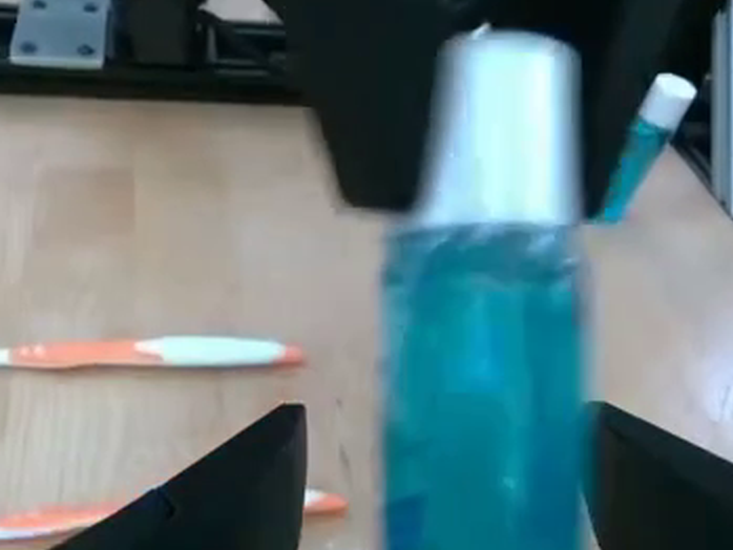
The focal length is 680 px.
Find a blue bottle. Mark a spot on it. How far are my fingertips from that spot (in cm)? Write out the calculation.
Where the fingertips would meet: pixel (438, 425), depth ≈ 11.0 cm
Blue bottle: pixel (671, 93), depth ≈ 36.2 cm
Forward = object depth − fingertip depth = 36.2 − 11.0 = 25.2 cm
Right of the fingertips ≈ 14.8 cm
Down from the fingertips ≈ -13.3 cm
Distance = √(forward² + right² + down²) = √(25.2² + 14.8² + (-13.3)²) = 32.1 cm
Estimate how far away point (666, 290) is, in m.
0.384
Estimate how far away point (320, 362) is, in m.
0.303
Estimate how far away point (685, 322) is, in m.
0.369
